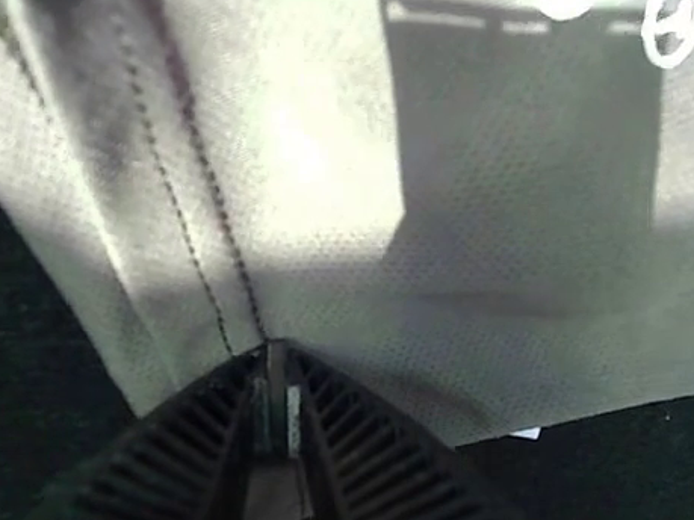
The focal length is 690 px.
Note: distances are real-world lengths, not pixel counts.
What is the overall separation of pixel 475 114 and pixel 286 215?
0.03 metres

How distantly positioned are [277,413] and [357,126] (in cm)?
5.4

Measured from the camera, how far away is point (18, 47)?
89 mm

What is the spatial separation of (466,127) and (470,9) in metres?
0.02

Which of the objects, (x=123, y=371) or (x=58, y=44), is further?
(x=123, y=371)

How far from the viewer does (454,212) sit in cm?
11.6

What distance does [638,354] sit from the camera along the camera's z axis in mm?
144

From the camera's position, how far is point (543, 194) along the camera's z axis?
117 mm

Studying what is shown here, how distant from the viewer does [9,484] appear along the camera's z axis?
0.15 metres

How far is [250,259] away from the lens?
0.11 meters

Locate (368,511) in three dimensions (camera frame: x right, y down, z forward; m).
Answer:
(0.003, 0.032, 0.088)

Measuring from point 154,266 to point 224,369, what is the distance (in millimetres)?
21

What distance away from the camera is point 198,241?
0.11 m

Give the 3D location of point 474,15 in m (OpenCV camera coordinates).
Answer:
(0.019, -0.037, 0.103)

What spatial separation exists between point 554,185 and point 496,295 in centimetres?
2.3

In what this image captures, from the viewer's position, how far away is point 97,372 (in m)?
0.13

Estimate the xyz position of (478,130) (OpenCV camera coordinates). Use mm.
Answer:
(21, -21, 111)

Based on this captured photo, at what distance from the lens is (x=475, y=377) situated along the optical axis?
136 mm

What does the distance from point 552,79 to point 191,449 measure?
0.08 m
